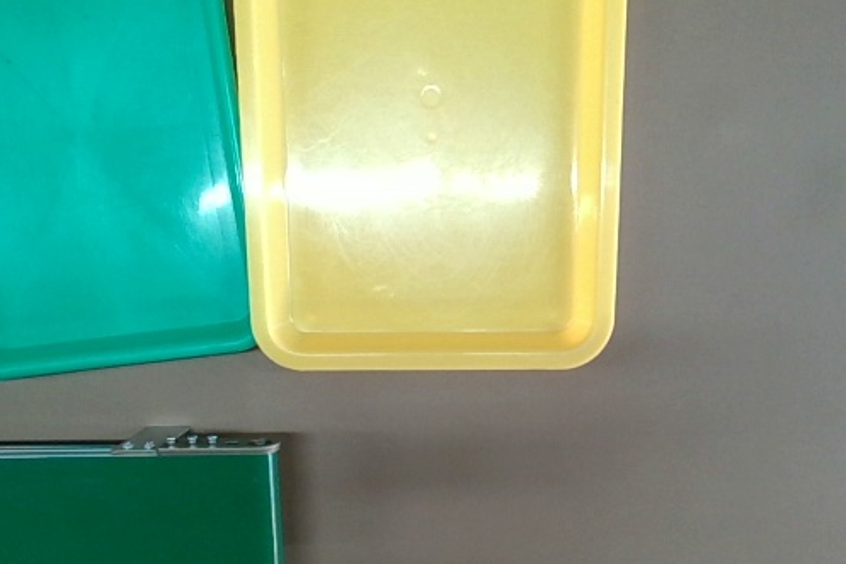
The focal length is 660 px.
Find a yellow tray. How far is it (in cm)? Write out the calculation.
Position in the image: (431, 167)
Edge pixels: (244, 166), (620, 166)
Size in pixels = 620 − 244 = 376 px
Real size ≈ 26.4 cm
Depth = focal length × real size ÷ size in pixels = 660 × 26.4 ÷ 376 = 46.3 cm
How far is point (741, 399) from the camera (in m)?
0.517
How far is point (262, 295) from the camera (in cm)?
47.7
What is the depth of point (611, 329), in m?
0.480
